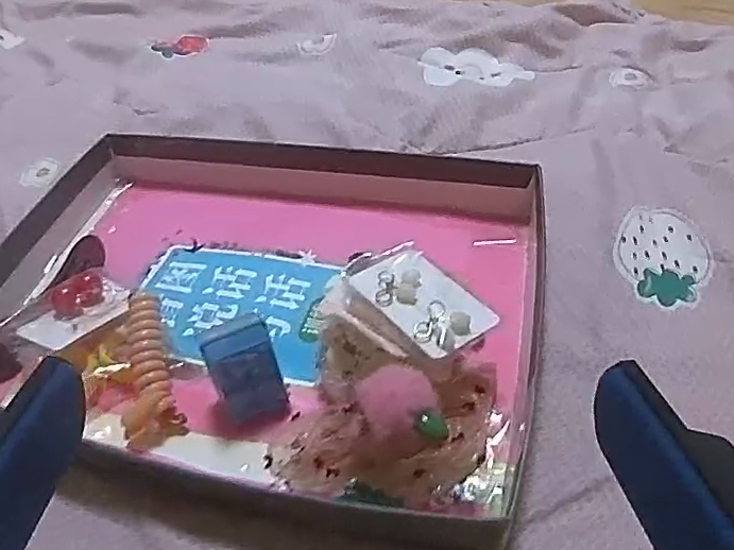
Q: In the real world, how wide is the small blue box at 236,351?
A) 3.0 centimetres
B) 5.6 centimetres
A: A)
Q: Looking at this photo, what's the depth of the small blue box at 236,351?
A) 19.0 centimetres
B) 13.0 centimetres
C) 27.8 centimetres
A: C)
